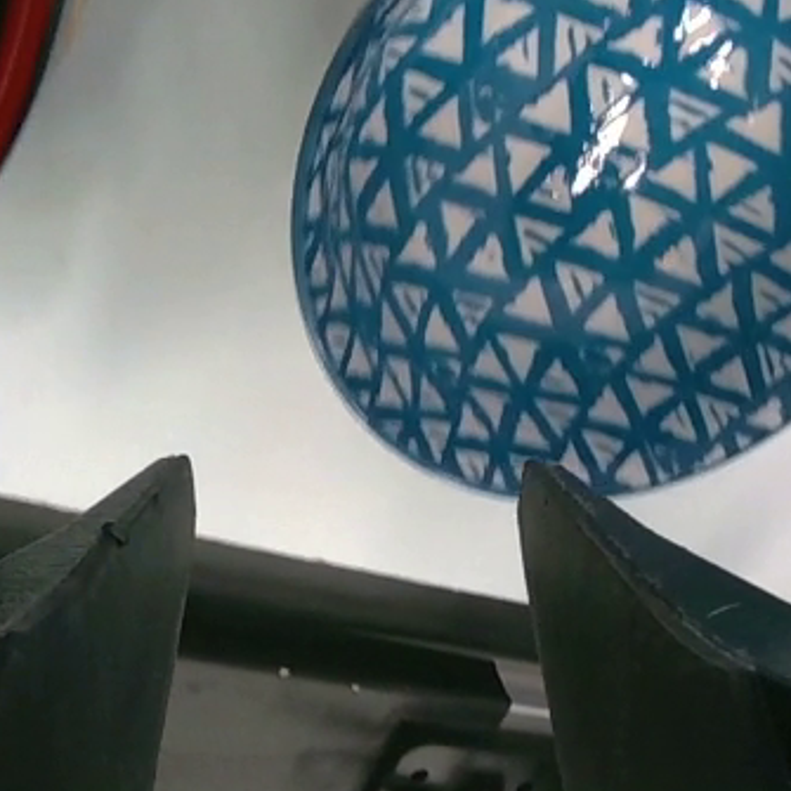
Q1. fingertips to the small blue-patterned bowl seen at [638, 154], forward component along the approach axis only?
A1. 0.076 m

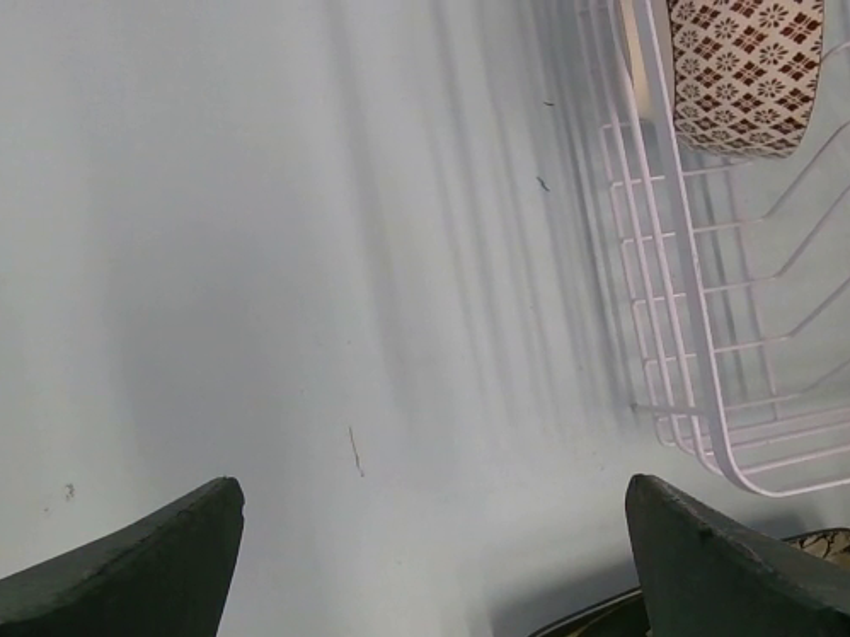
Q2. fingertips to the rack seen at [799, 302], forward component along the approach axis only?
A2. 0.198 m

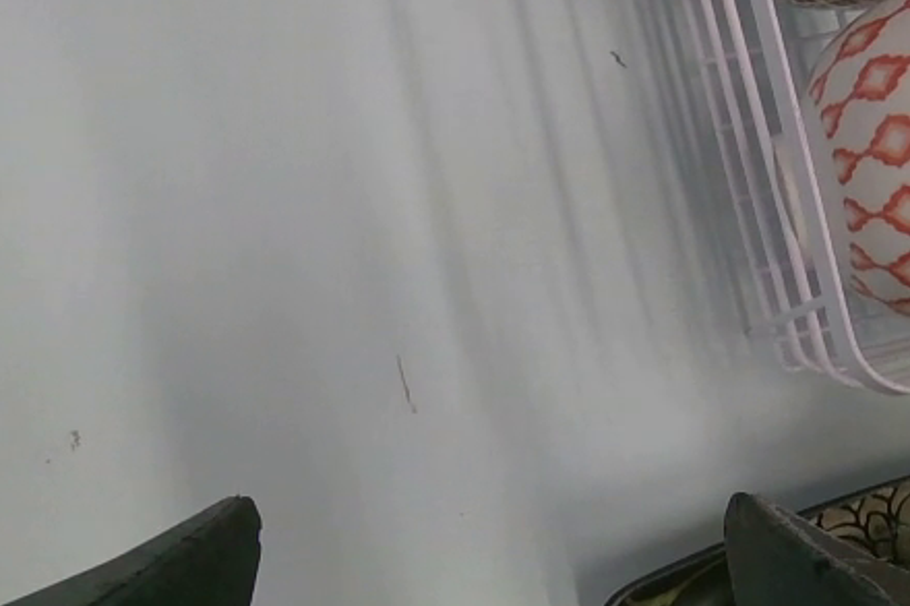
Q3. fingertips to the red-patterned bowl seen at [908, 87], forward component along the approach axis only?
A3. 0.148 m

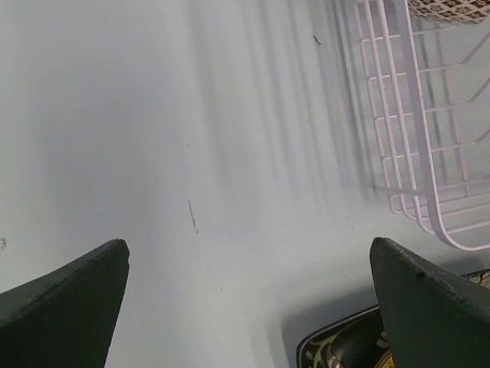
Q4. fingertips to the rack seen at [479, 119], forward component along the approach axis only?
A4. 0.194 m

